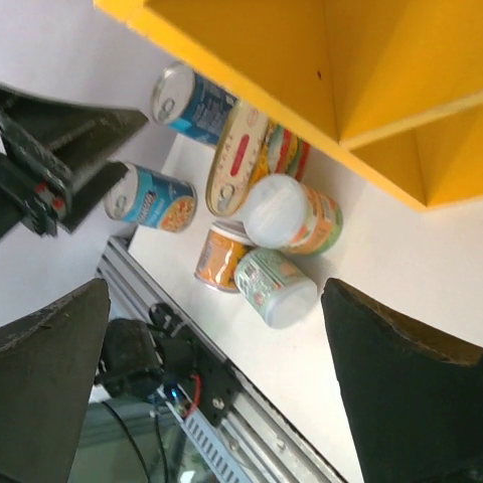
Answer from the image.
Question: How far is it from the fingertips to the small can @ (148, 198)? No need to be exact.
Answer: 0.42 metres

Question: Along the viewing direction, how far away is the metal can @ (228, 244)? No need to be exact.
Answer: 0.47 metres

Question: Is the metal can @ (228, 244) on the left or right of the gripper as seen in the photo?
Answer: right

